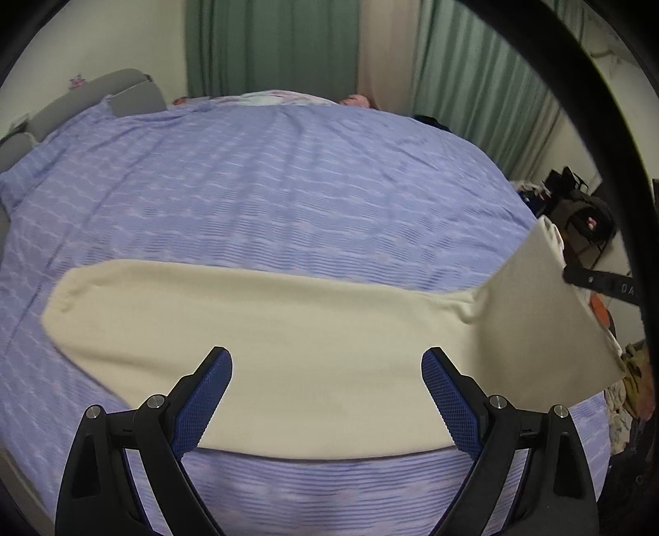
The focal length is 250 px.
Determine whether pixel [445, 97] or pixel [164, 106] is closer to the camera.
Answer: Pixel [164, 106]
What's the camera depth reading for pixel [257, 268]?
Answer: About 39.2cm
the depth at pixel [431, 121]?
Answer: About 142.7cm
camera to pixel [148, 276] distance pls
Answer: About 33.6cm
